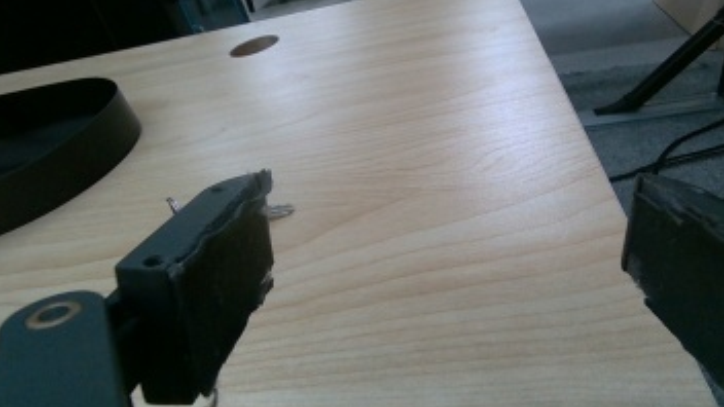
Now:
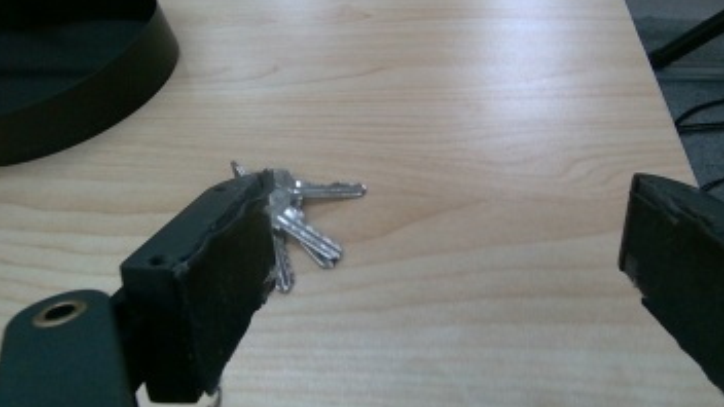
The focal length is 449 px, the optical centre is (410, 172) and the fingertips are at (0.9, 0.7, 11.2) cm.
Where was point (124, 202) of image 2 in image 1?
[75, 256]
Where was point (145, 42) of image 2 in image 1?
[107, 117]
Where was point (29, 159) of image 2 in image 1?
out of view
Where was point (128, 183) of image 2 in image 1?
[81, 240]
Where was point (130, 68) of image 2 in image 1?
[95, 141]
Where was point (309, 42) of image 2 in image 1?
[257, 104]
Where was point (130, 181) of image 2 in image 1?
[83, 238]
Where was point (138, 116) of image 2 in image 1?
[98, 186]
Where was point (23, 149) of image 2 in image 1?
out of view
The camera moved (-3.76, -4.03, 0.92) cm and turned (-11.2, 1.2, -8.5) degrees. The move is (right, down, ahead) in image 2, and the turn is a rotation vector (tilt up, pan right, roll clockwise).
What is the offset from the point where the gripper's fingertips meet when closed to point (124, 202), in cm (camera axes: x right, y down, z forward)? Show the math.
Same point in image 1: (75, 256)
Lens distortion: small
Without the rotation = (75, 256) rotated by (11.2, -1.2, 8.5) degrees = (60, 117)
Shift in y = 117 - 202 = -85 px
Pixels from centre = 117 - 172 = -55 px
Depth = (focal length · move down - pixels from centre · move ahead) / shift = (449 · (-4.03) - (-55) · 0.92) / (-85) = (-1809.47 - (-50.6)) / (-85) = -1758.87 / (-85) = 20.7 cm
Right of the camera = (x - centre x) · depth / focal length = (124 - 410) · 20.7 / 449 = -13.2 cm
Down from the camera = (y - centre y) · depth / focal length = (202 - 172) · 20.7 / 449 = 1.4 cm
From the fingertips = (right, down, depth) - fingertips = (-13.2, 1.4, 20.7) - (0.9, 0.7, 11.2) = (-14.1, 0.7, 9.5) cm
Between the fingers? no
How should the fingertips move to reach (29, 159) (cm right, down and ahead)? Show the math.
Same point in image 1: out of view, so can't triangulate
Depth ≈ 23.3 cm
Right of the camera ≈ -20.0 cm
Down from the camera ≈ -0.7 cm
From the fingertips = (right, down, depth) - fingertips = (-20.0, -0.7, 23.3) - (0.9, 0.7, 11.2) = (-20.9, -1.4, 12.1) cm
Between the fingers? no
